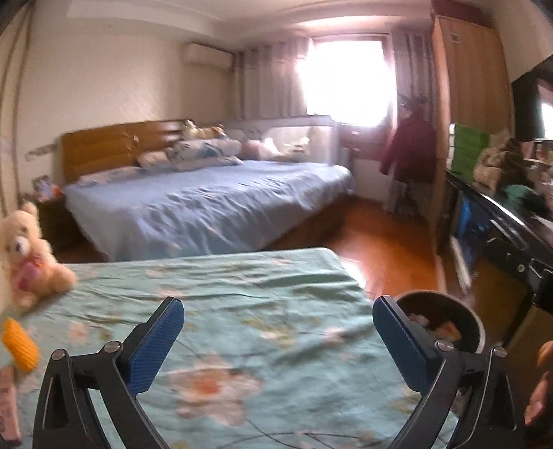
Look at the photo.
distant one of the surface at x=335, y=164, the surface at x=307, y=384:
The surface at x=335, y=164
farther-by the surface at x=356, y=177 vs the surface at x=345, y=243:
3.2 feet
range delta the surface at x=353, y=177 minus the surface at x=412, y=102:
2.7 feet
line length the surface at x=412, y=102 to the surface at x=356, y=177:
3.8 feet
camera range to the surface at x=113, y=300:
1.1 feet
